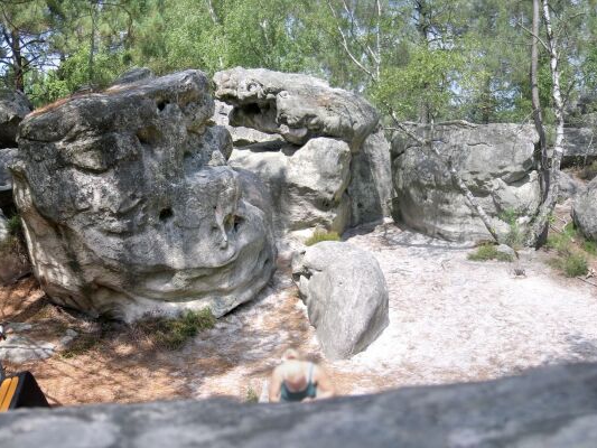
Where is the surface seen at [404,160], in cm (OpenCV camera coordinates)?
(249, -148, 1507)

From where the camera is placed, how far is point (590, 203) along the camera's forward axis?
1298 centimetres

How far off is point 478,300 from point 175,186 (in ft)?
17.0

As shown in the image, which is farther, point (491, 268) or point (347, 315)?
point (491, 268)

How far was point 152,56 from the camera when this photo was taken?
70.8 ft

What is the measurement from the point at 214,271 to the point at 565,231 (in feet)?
24.6

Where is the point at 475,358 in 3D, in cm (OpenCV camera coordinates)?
(237, 181, 866)

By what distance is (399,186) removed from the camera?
1525cm

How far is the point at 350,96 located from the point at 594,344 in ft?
26.3

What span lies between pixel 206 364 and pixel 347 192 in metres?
7.63

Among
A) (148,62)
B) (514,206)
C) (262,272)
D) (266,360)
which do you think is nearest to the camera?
(266,360)

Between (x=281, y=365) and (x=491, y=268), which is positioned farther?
(x=491, y=268)

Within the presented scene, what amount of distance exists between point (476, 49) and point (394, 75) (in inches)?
137

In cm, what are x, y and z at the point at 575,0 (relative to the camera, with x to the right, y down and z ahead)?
(808, -653, 1896)

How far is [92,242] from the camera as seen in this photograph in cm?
941

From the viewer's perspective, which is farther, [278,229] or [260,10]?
[260,10]

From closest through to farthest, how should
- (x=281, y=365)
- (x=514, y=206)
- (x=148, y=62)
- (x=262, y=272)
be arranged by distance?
(x=281, y=365) < (x=262, y=272) < (x=514, y=206) < (x=148, y=62)

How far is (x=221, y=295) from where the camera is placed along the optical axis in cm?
1054

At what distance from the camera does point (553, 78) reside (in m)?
12.9

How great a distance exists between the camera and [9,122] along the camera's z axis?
13.7 meters

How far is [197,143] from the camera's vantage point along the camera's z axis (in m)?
11.0

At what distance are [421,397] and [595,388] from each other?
0.38 metres

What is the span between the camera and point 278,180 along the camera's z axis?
46.3 ft
